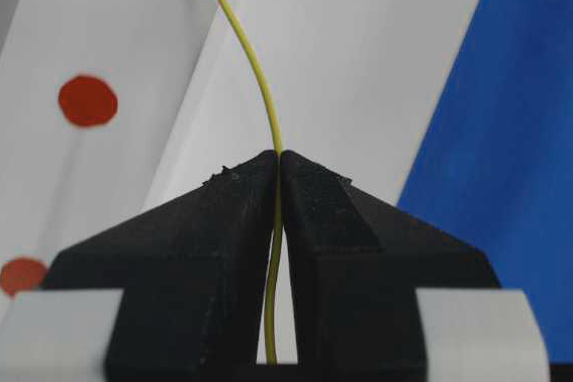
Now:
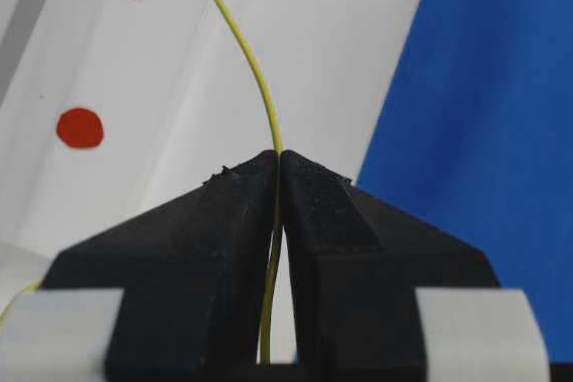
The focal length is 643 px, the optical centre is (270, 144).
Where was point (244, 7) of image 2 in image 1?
[223, 107]
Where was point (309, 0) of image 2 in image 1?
[305, 94]
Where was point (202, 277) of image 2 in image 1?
on the gripper
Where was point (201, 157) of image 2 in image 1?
hidden
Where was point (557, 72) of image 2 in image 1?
out of view
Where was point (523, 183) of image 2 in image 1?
[557, 289]
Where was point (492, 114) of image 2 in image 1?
[526, 213]
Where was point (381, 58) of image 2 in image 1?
[392, 160]
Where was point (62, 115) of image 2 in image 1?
[3, 268]
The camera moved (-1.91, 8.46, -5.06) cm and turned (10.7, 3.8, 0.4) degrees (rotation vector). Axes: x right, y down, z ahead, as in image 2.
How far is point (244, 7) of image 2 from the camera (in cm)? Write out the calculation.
Same point in image 1: (223, 107)
Lens distortion: small
Without the rotation = (223, 107) rotated by (-10.7, -3.8, -0.4) degrees = (179, 228)
Shift in y = 228 - 7 = 221 px
Pixels from centre = 228 - 144 = 84 px
Depth = (focal length * move down - pixels from centre * move ahead) / shift = (643 * 8.46 - 84 * (-5.06)) / 221 = (5439.78 - (-425.04)) / 221 = 5864.82 / 221 = 26.5 cm
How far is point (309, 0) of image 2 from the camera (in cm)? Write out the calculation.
Same point in image 1: (305, 94)
Lens distortion: small
Without the rotation = (305, 94) rotated by (-10.7, -3.8, -0.4) degrees = (262, 214)
Shift in y = 214 - 0 = 214 px
Pixels from centre = 214 - 144 = 70 px
Depth = (focal length * move down - pixels from centre * move ahead) / shift = (643 * 8.46 - 70 * (-5.06)) / 214 = (5439.78 - (-354.2)) / 214 = 5793.98 / 214 = 27.1 cm
